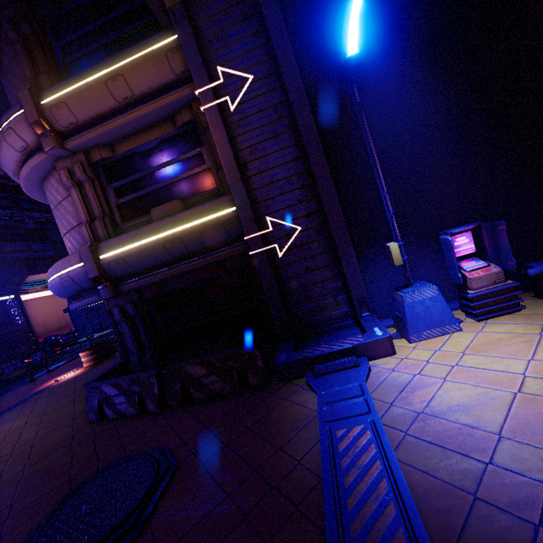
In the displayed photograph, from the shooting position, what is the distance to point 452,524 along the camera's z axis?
2.42 m

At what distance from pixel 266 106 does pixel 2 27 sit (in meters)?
9.03

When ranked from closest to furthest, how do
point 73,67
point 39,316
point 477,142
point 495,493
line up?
point 495,493 → point 477,142 → point 73,67 → point 39,316

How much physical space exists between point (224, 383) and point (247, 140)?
19.7 feet

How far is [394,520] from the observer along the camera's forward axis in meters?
2.53

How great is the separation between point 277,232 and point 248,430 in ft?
15.0

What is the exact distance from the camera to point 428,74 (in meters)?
6.48

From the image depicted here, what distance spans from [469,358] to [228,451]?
4.31 meters

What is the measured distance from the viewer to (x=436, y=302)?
18.7 feet

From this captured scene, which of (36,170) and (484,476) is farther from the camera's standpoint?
(36,170)

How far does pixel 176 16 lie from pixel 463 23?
675 centimetres

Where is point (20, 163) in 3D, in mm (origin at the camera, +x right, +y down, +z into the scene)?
(-8361, -3608, 9055)

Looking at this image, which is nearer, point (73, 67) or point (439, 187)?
point (439, 187)

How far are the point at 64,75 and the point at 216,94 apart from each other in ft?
19.1

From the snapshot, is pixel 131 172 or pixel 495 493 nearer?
pixel 495 493

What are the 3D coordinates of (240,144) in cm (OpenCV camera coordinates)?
(-81, -330, 706)

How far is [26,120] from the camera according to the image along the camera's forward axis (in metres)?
7.90

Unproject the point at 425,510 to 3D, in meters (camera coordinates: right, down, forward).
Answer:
(1.47, 2.29, 2.60)

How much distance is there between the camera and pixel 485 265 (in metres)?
5.81

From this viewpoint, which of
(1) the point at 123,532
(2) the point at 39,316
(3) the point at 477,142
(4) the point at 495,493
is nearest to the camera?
(4) the point at 495,493

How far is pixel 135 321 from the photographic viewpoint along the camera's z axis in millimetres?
9172

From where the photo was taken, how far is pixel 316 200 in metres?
6.98

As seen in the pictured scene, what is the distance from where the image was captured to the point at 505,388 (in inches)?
148
